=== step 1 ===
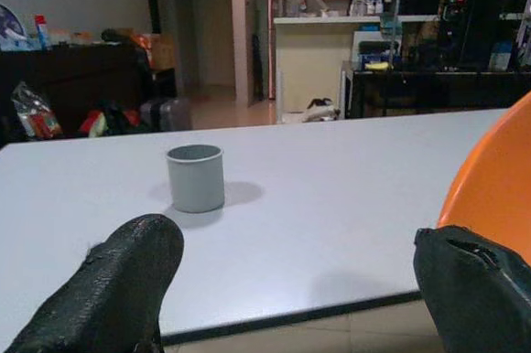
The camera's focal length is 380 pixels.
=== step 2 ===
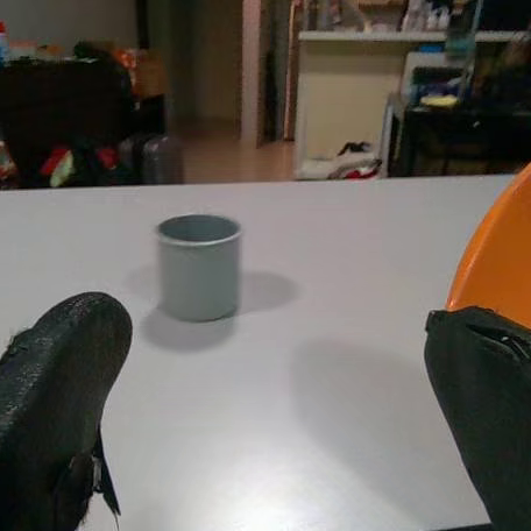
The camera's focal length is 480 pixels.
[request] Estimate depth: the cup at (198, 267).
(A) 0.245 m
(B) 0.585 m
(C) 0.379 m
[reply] C
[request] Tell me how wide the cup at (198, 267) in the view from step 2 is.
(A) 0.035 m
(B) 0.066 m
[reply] B
